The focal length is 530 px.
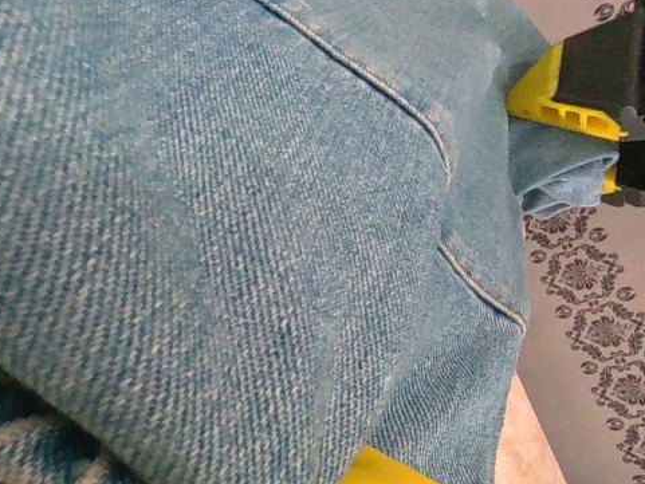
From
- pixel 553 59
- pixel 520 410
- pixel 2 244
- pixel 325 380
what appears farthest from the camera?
pixel 520 410

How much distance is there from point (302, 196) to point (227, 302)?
0.095ft

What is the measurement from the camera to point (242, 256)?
0.242 feet

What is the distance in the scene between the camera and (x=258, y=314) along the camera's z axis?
0.069m

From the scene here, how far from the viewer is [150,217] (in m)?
0.065

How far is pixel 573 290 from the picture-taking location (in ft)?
1.745

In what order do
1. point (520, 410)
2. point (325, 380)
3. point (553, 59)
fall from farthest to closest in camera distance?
1. point (520, 410)
2. point (553, 59)
3. point (325, 380)

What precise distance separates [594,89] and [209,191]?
0.797 ft

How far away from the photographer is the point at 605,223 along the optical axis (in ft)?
1.671

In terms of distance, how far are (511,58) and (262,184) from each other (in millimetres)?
261

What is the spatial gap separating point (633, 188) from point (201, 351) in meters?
0.302

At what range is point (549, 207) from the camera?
0.317 metres

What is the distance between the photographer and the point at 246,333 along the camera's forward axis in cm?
6.7

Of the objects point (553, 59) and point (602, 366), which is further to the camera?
point (602, 366)

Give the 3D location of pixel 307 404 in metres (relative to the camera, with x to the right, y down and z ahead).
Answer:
(-0.002, 0.021, 0.066)

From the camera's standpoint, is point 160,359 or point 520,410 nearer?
point 160,359

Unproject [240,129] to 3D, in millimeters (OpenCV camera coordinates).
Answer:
(-14, -19, 91)

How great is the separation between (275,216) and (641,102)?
9.37 inches

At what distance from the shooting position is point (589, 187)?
29.6cm

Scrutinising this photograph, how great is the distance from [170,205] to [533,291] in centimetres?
53.9

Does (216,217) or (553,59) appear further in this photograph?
(553,59)

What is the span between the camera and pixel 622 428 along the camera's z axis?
526 millimetres

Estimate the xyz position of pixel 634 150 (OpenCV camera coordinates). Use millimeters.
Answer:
(166, -48, 300)
